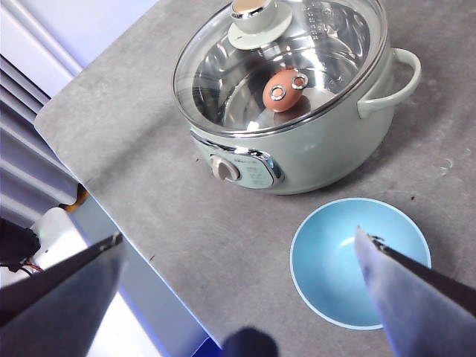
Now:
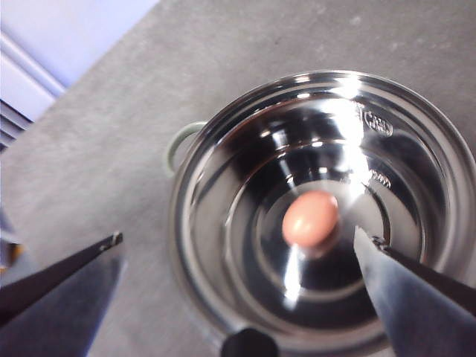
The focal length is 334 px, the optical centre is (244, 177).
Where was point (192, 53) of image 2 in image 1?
[202, 17]
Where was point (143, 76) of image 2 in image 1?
[162, 38]
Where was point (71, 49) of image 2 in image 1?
[99, 45]
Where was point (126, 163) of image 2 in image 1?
[148, 97]
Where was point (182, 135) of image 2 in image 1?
hidden
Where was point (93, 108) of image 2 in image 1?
[121, 64]
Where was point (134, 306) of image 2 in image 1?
[153, 187]
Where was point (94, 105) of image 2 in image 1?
[122, 62]
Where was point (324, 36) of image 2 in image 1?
out of view
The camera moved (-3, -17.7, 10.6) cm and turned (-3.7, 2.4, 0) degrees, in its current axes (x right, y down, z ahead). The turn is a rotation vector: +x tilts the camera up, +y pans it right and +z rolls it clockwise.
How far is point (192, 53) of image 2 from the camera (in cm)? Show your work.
Match in image 1: (202, 17)
Lens distortion: small
With the camera's turn undone = (202, 17) rotated by (3.7, -2.4, 0) degrees = (186, -12)
Disparity in y = -12 − 53 = -65 px
Pixels from centre = -12 − 177 = -189 px
Depth = (focal length × move down − pixels from centre × move ahead) / disparity = (334 × (-17.7) − (-189) × 10.6) / (-65) = (-5911.8 − (-2003.4)) / (-65) = -3908.4 / (-65) = 60.1 cm
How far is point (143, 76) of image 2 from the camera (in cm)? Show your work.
Match in image 1: (162, 38)
Lens distortion: small
With the camera's turn undone = (162, 38) rotated by (3.7, -2.4, 0) degrees = (144, 10)
Disparity in y = 10 − 76 = -66 px
Pixels from centre = 10 − 177 = -167 px
Depth = (focal length × move down − pixels from centre × move ahead) / disparity = (334 × (-17.7) − (-167) × 10.6) / (-66) = (-5911.8 − (-1770.2)) / (-66) = -4141.6 / (-66) = 62.8 cm
